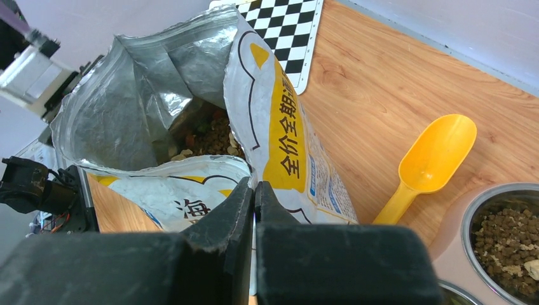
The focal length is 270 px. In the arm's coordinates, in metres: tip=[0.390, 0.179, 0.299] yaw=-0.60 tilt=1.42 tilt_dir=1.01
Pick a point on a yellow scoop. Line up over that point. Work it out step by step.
Yellow scoop: pixel (433, 159)
Where the gripper would land: (324, 261)
Gap right in the picture ≈ 0.160 m
Gap up in the picture ≈ 0.111 m
Picture right, in the arm's axes = (cos(yaw), sin(yaw)) = (cos(-0.60), sin(-0.60)) = (0.825, -0.565)
Picture up, in the arm's axes = (-sin(yaw), cos(yaw)) = (0.565, 0.825)
Move = gap right · picture right + gap up · picture up = 0.160 · (0.825, -0.565) + 0.111 · (0.565, 0.825) = (0.195, 0.001) m
Target = tip + move = (0.390, 0.179) + (0.195, 0.001) = (0.585, 0.180) m
Distance to move = √(0.195² + 0.001²) = 0.195 m
Lined up before moving (within 0.02 m)? 0.195 ≥ 0.02, so no
